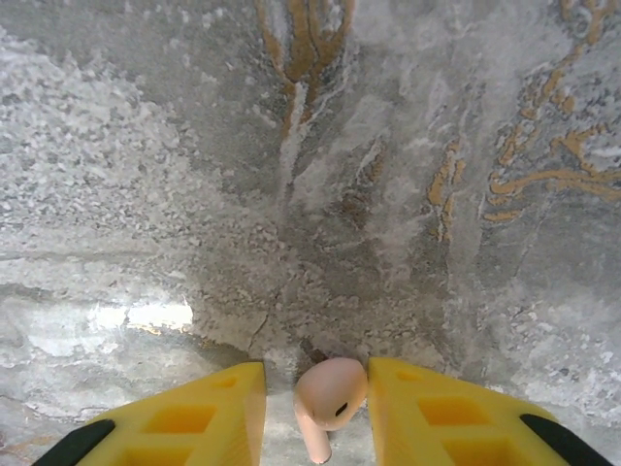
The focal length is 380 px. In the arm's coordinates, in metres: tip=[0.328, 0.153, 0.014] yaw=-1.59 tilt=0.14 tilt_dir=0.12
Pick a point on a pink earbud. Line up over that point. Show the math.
Pink earbud: pixel (331, 390)
Spot straight below the gripper: (316, 376)
Offset right in the picture ≈ 0.003 m
Offset up in the picture ≈ 0.001 m
Picture right, in the arm's axes = (cos(yaw), sin(yaw)) = (cos(-1.59), sin(-1.59)) = (-0.019, -1.000)
Picture up, in the arm's axes = (-sin(yaw), cos(yaw)) = (1.000, -0.019)
Move = offset right × picture right + offset up × picture up = 0.003 × (-0.019, -1.000) + 0.001 × (1.000, -0.019) = (0.001, -0.003) m
Goal = tip + move = (0.328, 0.153) + (0.001, -0.003) = (0.329, 0.150) m
Distance to move = √(0.001² + (-0.003)²) = 0.003 m
Lined up already (within 0.02 m)? 0.003 < 0.02, so yes
